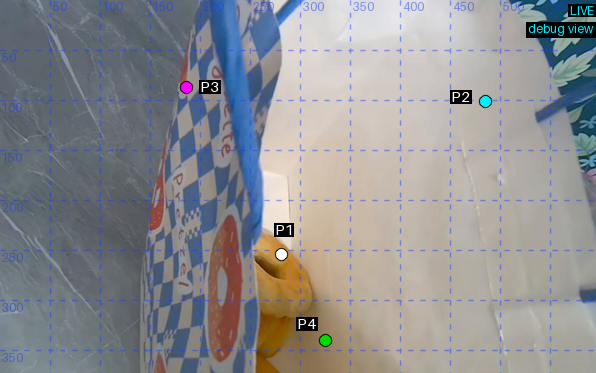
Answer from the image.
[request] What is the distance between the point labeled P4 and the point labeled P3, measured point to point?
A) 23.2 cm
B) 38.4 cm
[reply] A) 23.2 cm
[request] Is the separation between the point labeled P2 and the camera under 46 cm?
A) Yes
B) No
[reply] A) Yes
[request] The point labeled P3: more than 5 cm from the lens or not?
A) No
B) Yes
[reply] B) Yes
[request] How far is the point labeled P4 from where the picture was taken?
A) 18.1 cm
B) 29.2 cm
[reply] B) 29.2 cm
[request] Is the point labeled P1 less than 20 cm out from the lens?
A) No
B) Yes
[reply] A) No
